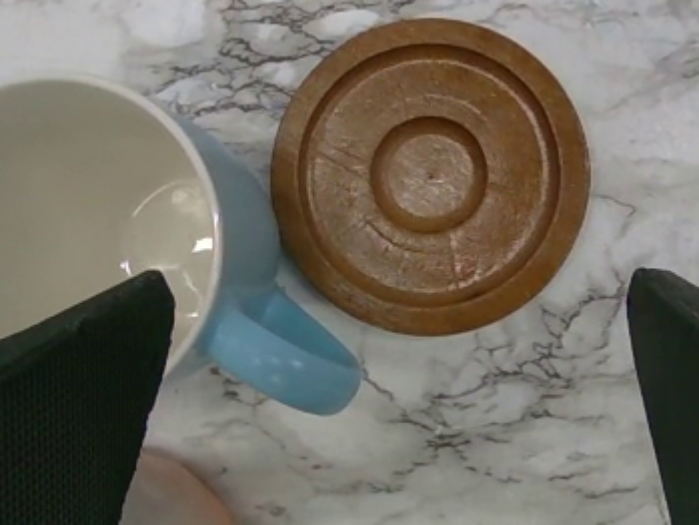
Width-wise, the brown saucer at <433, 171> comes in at 10.8 centimeters.
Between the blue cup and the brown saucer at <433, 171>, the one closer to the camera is the blue cup.
